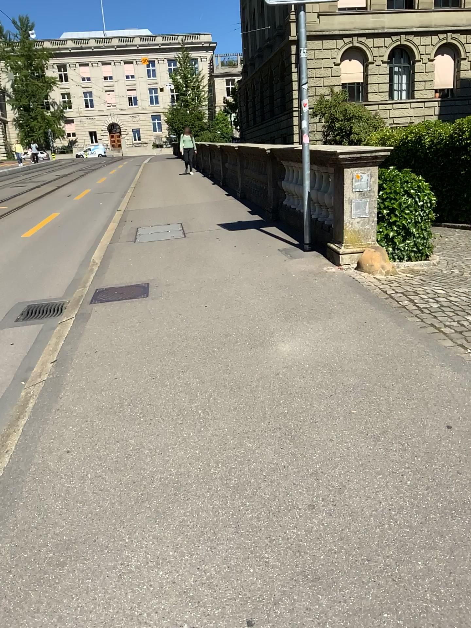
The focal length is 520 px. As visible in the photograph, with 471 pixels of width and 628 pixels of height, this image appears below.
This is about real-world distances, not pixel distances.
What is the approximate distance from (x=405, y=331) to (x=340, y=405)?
1.06 meters

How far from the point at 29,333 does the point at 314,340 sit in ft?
7.25

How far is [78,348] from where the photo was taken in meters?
3.60

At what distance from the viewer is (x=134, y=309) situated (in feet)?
14.1

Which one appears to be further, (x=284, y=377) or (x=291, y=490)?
(x=284, y=377)

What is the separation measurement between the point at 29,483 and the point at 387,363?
1948 millimetres

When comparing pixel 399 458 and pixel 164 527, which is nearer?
pixel 164 527

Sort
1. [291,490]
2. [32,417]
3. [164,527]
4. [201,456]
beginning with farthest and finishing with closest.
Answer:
[32,417] > [201,456] > [291,490] > [164,527]

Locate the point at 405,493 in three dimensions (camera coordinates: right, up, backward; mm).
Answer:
(623, -670, -1935)

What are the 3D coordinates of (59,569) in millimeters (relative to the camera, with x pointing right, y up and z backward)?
(-591, -855, -1739)

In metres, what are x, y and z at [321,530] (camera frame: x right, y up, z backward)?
(0.29, -0.75, -1.79)

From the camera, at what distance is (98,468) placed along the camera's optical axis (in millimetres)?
2250

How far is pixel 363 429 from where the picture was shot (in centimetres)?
236

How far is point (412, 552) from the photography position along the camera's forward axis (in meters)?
1.67

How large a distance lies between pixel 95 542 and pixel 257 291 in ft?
9.75

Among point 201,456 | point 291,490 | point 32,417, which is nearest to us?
point 291,490

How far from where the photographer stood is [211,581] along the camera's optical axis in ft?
5.36

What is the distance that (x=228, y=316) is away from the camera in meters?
3.97

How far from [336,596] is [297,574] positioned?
14 centimetres

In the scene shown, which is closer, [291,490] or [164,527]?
[164,527]

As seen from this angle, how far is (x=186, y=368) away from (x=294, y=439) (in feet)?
3.33

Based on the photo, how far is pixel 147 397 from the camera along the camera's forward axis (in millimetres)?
2830

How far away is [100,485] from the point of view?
2.13m
